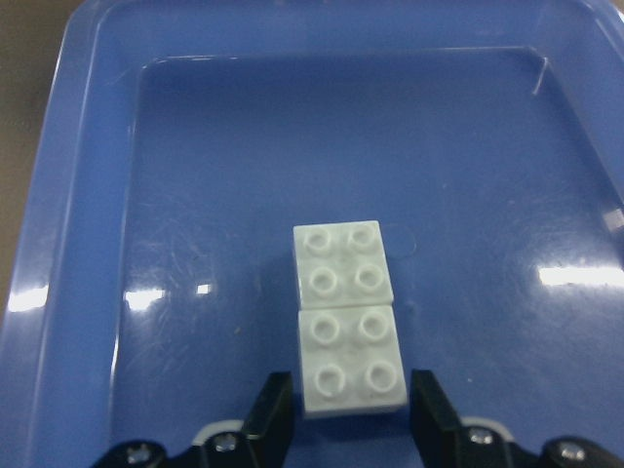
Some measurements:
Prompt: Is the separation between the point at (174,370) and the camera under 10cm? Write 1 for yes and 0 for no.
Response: 0

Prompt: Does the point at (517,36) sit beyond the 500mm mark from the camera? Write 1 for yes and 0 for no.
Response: 0

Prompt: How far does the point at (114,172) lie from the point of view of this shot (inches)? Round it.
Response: The point at (114,172) sits 8in from the camera.

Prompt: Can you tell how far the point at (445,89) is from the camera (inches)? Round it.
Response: Relative to the camera, the point at (445,89) sits at a depth of 9in.

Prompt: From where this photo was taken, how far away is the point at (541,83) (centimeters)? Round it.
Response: The depth of the point at (541,83) is 24cm.

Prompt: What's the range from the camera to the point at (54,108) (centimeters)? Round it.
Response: Seen from the camera, the point at (54,108) lies at a depth of 18cm.

